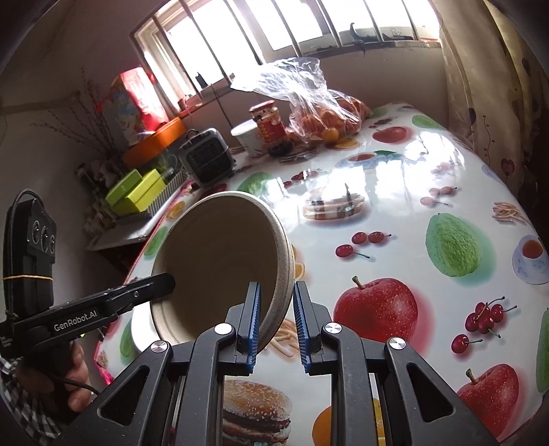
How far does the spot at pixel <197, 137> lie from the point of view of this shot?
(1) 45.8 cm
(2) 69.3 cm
1

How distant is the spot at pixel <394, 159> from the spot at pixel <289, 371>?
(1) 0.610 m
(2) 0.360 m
2

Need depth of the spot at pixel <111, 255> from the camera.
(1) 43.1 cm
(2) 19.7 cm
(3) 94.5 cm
3

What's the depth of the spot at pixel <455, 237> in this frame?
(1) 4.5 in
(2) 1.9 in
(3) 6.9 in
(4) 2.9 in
3

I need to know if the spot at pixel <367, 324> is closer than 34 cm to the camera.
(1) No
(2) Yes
2

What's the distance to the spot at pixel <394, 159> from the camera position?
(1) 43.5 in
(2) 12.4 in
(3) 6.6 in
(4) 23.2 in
2

